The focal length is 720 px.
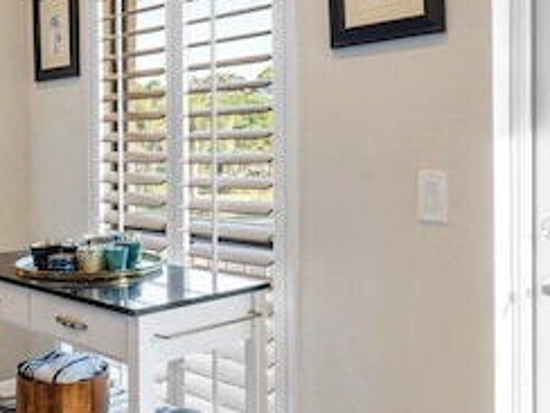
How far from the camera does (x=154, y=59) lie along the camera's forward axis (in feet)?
8.28

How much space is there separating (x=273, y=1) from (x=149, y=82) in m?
0.66

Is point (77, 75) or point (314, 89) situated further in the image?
point (77, 75)

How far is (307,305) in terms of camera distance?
2.06m

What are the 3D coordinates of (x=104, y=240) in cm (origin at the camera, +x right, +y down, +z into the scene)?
(-52, 10, 219)

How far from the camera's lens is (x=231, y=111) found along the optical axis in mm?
2218

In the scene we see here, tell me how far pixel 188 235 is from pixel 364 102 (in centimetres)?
83

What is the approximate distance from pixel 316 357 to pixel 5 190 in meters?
1.75

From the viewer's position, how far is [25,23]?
3129 mm

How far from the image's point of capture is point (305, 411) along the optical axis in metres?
2.08

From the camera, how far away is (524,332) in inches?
69.0

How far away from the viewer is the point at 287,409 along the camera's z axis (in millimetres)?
2112

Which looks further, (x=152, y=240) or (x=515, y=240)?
(x=152, y=240)

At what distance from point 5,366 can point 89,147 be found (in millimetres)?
1069

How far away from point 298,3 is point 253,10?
0.55ft

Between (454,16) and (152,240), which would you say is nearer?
(454,16)

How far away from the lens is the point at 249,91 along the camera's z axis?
220cm

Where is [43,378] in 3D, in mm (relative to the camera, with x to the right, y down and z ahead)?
(-672, 496, 2112)

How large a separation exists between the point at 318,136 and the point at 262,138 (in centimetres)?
22

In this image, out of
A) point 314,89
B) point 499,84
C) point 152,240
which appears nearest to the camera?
point 499,84

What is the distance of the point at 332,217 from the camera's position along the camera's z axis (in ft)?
6.51

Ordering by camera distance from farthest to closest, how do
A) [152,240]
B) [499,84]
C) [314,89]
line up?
[152,240], [314,89], [499,84]

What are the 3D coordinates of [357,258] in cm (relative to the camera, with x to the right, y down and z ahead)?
(22, 14, 193)
